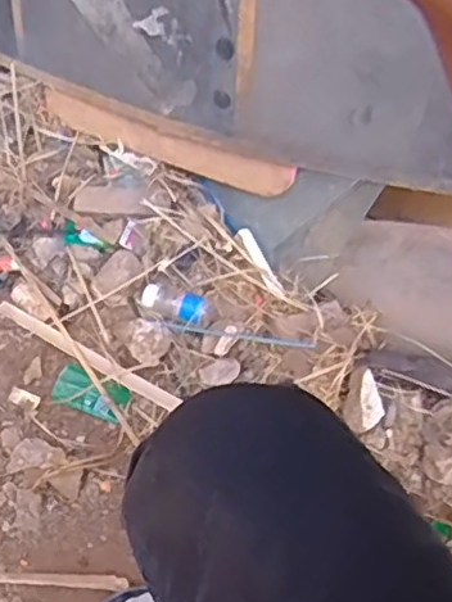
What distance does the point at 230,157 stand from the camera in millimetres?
1022

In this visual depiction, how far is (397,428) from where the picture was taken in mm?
972

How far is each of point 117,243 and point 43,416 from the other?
28.2 centimetres

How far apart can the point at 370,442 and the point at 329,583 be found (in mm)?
547

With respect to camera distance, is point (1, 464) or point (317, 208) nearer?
point (1, 464)

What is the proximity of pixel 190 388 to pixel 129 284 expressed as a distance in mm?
176

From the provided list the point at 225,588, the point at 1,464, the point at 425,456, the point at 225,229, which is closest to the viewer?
the point at 225,588

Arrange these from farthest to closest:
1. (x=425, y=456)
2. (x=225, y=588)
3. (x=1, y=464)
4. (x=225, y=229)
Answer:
(x=225, y=229) > (x=425, y=456) > (x=1, y=464) > (x=225, y=588)

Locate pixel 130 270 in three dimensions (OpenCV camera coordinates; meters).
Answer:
(-0.138, -0.042, 1.038)

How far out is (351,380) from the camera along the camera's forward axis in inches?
37.74

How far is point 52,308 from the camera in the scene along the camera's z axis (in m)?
1.004

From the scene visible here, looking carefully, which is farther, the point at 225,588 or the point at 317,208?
the point at 317,208

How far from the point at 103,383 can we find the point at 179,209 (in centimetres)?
28.5

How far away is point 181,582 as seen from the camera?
0.452 meters

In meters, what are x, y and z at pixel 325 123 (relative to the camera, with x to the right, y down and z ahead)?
(0.111, -0.206, 0.932)

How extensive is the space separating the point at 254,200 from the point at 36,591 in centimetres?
59.4

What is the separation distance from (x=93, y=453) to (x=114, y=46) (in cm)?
56.2

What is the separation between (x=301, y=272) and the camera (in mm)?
1031

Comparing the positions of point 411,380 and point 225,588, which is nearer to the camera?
point 225,588

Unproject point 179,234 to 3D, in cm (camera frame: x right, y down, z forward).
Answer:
(-7.1, -9.3, 106.0)

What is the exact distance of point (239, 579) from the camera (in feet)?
1.416

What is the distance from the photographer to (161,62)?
99.5 cm

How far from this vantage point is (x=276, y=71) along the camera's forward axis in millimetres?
903
